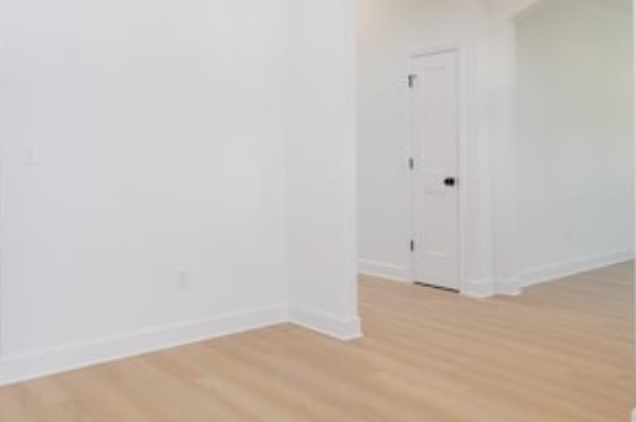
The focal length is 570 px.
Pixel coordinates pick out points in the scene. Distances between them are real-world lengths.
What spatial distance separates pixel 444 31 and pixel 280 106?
2.05m

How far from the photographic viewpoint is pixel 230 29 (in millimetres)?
3695

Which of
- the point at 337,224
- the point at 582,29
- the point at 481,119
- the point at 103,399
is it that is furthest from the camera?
the point at 582,29

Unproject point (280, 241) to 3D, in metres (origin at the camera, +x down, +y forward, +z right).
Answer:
(0.20, 4.12, -0.30)

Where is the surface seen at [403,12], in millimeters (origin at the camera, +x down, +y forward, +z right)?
(-1966, 5546, 793)

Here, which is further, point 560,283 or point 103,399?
point 560,283

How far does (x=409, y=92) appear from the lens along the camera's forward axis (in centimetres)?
554

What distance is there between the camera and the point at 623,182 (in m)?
6.96

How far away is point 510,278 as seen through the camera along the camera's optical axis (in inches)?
209

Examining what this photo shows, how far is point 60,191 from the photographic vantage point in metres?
2.96

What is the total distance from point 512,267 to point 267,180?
2502 millimetres

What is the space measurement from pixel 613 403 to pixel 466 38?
3210 millimetres

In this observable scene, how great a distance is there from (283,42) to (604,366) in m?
2.78

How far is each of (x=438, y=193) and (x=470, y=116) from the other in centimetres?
75

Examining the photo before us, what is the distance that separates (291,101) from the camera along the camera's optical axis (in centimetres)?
402

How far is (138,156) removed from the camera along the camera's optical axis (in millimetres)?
3295

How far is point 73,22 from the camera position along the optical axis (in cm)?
292

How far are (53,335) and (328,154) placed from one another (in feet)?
6.59

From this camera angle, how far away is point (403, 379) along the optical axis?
3170 millimetres

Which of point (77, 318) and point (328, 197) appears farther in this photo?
point (328, 197)

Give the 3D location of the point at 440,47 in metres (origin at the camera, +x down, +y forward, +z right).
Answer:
(-1.52, 5.26, 1.07)

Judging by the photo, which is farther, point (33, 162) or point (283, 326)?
point (283, 326)

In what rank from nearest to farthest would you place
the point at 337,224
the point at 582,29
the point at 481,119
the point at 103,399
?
the point at 103,399
the point at 337,224
the point at 481,119
the point at 582,29
